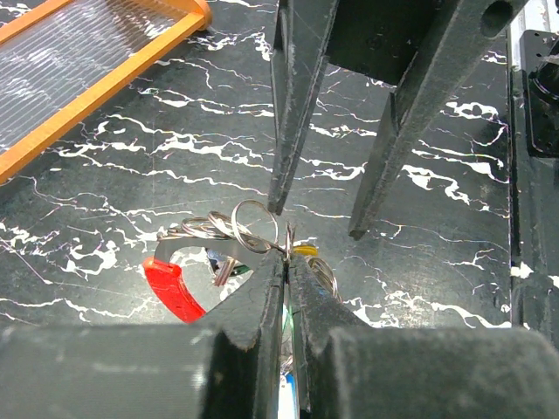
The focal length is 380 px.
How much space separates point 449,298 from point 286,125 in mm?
226

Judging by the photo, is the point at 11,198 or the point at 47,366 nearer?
the point at 47,366

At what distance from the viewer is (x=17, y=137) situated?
0.375 metres

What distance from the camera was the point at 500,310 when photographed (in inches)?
10.90

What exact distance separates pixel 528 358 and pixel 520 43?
1.771 ft

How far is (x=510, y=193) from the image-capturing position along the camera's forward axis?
1.118 feet

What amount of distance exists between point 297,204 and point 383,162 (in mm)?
206

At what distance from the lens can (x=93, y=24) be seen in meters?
0.474

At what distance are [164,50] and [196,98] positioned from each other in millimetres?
70

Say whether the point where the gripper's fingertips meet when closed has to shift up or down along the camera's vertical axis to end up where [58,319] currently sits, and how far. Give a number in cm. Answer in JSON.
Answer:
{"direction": "down", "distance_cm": 6.3}

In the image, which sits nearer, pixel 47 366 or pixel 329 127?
pixel 47 366

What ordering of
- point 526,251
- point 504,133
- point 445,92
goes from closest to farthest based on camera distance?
point 445,92
point 526,251
point 504,133

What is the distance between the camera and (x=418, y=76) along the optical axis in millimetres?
122

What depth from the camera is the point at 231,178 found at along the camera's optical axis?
35.0cm

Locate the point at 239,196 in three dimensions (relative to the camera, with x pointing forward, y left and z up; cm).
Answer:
(33.8, 3.5, 1.1)

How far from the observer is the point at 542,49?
16.79 inches

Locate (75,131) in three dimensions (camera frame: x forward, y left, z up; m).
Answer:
(0.387, 0.206, 0.079)

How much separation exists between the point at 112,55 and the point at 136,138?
123 mm

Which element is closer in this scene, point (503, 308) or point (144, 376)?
point (144, 376)

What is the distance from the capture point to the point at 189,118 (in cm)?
39.2

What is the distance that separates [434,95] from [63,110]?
368 millimetres

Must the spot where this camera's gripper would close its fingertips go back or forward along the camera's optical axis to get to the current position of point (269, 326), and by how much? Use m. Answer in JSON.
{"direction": "back", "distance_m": 0.073}

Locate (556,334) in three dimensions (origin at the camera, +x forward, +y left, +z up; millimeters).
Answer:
(269, -206, -93)

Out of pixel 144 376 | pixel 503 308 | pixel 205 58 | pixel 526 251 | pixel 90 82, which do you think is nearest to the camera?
pixel 144 376

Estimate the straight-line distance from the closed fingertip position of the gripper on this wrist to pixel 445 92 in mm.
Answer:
81

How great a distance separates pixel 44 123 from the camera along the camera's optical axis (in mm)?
363

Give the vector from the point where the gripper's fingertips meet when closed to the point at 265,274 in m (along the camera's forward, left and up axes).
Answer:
(-0.036, 0.007, 0.000)
